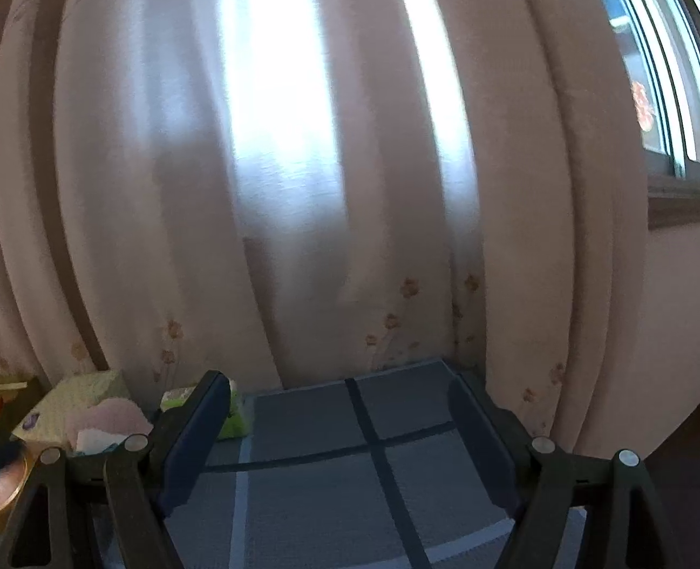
Estimate depth: the spot at pixel <333, 305>. Use millimetres. Format: JSON
Answer: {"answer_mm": 312}
Measure how far the spot at pixel <263, 168> and the spot at pixel <204, 42> are from each other. Use millimetres. Format: JSON
Answer: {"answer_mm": 139}
How far do you reckon the spot at pixel <297, 87> is from the spot at pixel <458, 398> in millimetres? Format: JSON
Answer: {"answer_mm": 265}
